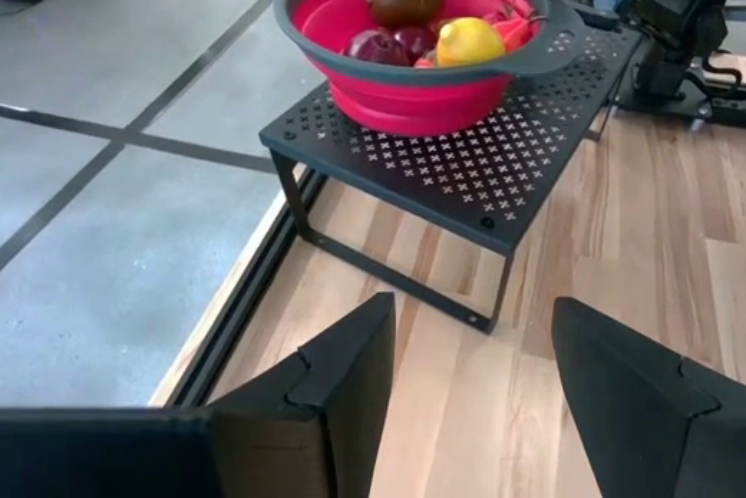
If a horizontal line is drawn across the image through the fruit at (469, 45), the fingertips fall below it.
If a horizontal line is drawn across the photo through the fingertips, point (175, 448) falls below it.
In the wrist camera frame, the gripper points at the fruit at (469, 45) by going up.
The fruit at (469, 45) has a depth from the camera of 29 centimetres.
